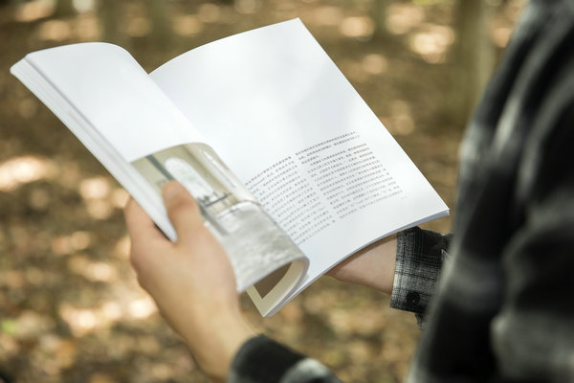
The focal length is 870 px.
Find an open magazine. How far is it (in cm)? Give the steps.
Pixel: (244, 149)
Opposite edges: (26, 57), (443, 214)
Span in pixels = √((443 - 26)² + (214 - 57)²) = 446 px
Real span ≈ 37.0 cm
Distance from the camera = focal length · real span / span in pixels = 870 · 37.0 / 446 = 72.2 cm
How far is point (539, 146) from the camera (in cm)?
45.7
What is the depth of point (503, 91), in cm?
49.1
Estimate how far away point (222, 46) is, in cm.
76.9
